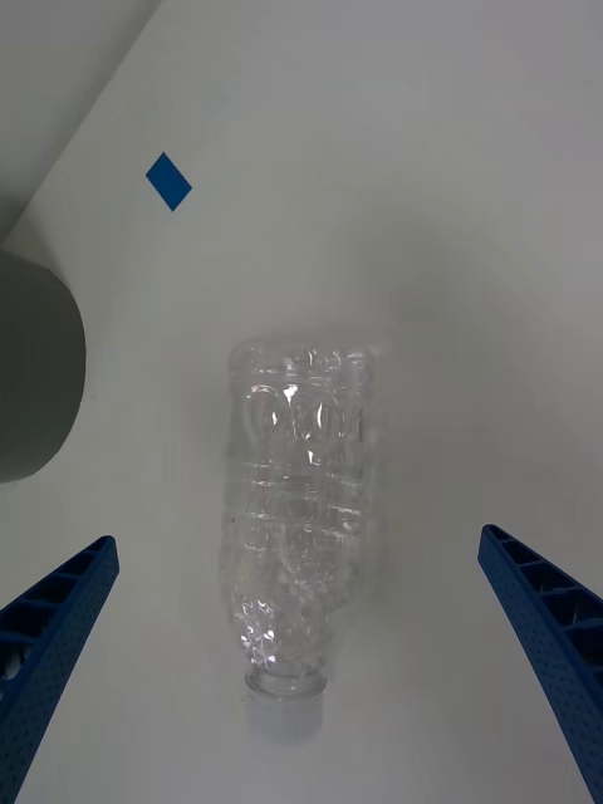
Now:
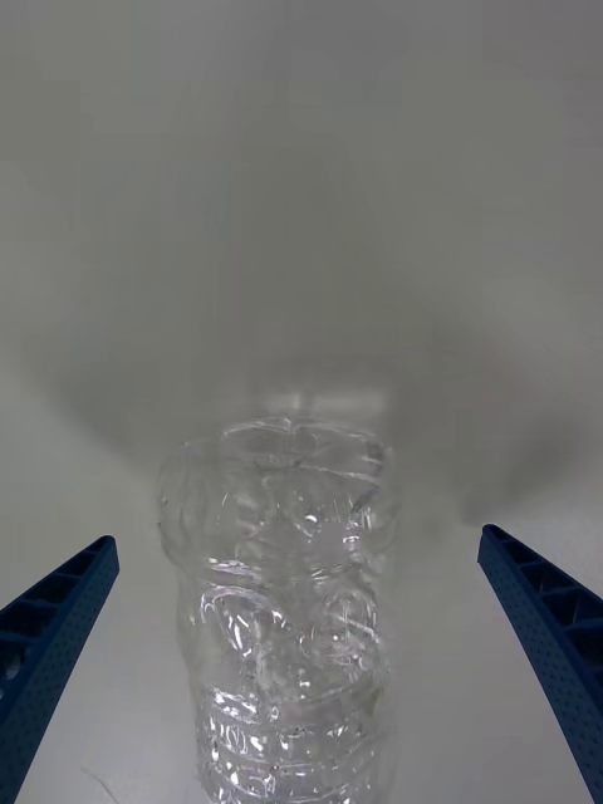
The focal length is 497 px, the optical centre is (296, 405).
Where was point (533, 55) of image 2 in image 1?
[469, 158]
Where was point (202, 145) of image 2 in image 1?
[292, 209]
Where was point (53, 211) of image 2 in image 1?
[204, 247]
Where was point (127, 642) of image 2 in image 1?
[181, 551]
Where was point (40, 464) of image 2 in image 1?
[156, 405]
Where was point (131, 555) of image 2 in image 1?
[199, 474]
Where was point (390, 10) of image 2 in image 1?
[396, 142]
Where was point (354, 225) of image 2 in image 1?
[370, 247]
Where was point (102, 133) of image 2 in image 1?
[240, 206]
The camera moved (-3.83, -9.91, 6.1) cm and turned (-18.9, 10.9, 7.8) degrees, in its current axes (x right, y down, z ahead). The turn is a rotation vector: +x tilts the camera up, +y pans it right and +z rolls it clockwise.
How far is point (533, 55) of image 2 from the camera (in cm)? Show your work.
Match in image 1: (469, 158)
Lens distortion: too large to triangulate
Estimated depth: about 11.8 cm
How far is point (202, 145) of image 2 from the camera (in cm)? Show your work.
Match in image 1: (292, 209)
Lens distortion: small
Corrected for the turn = (292, 209) rotated by (18.9, -10.9, -7.8) degrees = (137, -18)
Disparity in y = -18 - 145 = -163 px
Pixels from centre = -18 - 405 = -423 px
Depth = (focal length * move down - pixels from centre * move ahead) / disparity = (497 * (-9.91) - (-423) * 6.1) / (-163) = (-4925.27 - (-2580.3)) / (-163) = -2344.97 / (-163) = 14.4 cm
